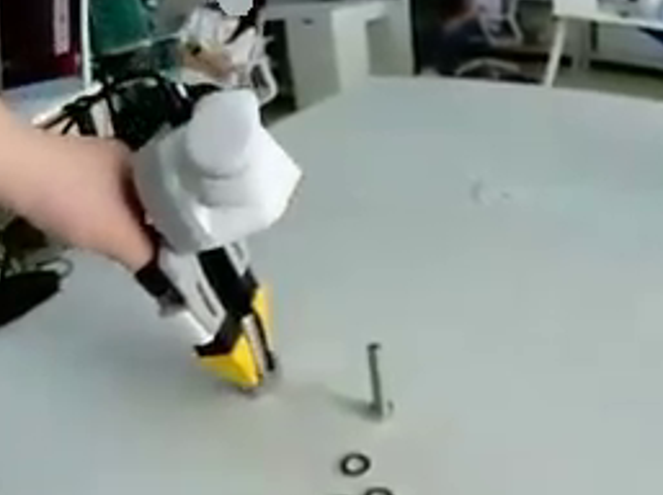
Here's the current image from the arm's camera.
How far off is the point at x=236, y=70 from whoever took this picture (mm)? Number only.
Answer:
2676
Camera distance of the point at x=94, y=385 (mm)? Number only.
Answer:
419
Depth of the point at x=602, y=189 from the viewer (mm)? Number only.
Answer:
612
Does the point at x=199, y=302 lie beyond 600 mm of the camera? Yes or no?
Answer:
No
